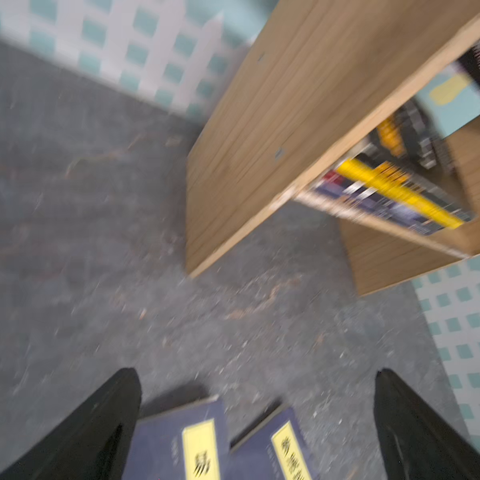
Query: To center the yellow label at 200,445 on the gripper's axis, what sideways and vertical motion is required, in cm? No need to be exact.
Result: left by 5 and down by 21
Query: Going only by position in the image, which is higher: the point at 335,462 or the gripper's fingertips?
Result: the gripper's fingertips
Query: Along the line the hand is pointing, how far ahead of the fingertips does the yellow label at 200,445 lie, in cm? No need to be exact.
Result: 9
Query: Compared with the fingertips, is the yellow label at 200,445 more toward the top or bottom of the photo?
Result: bottom
